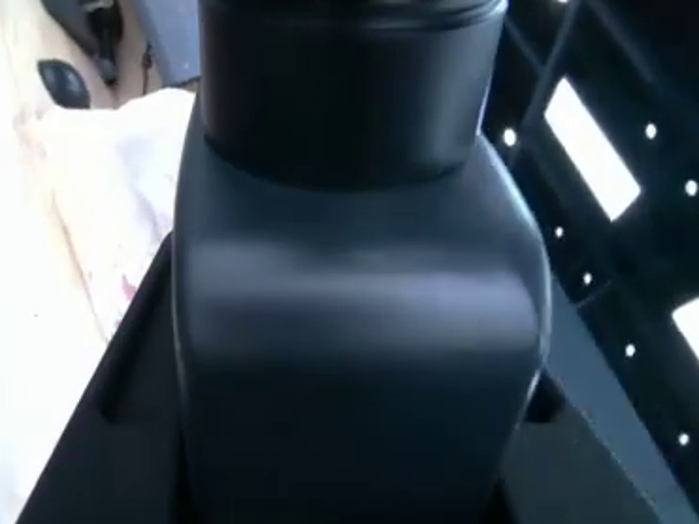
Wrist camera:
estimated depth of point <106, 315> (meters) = 0.485
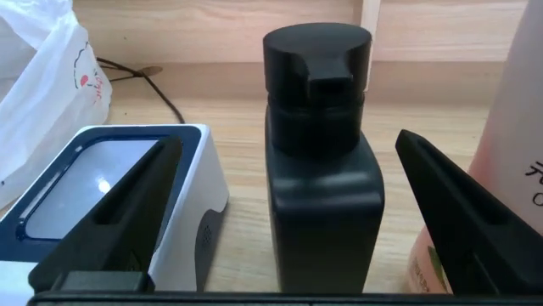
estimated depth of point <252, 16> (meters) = 0.413
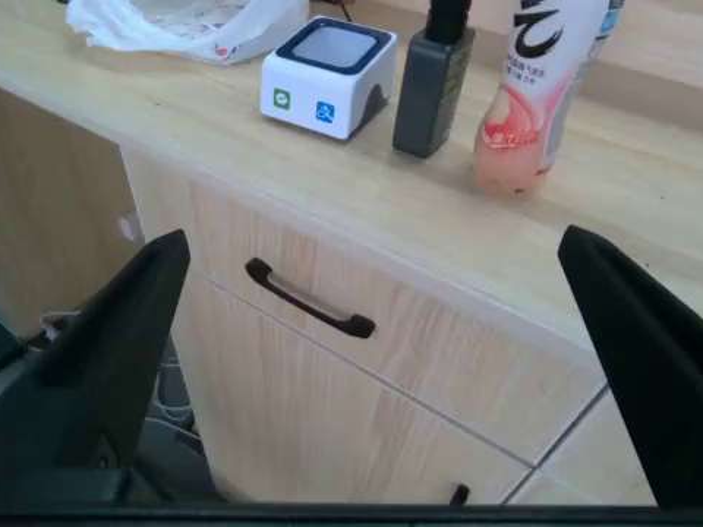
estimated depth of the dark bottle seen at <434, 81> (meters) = 0.381
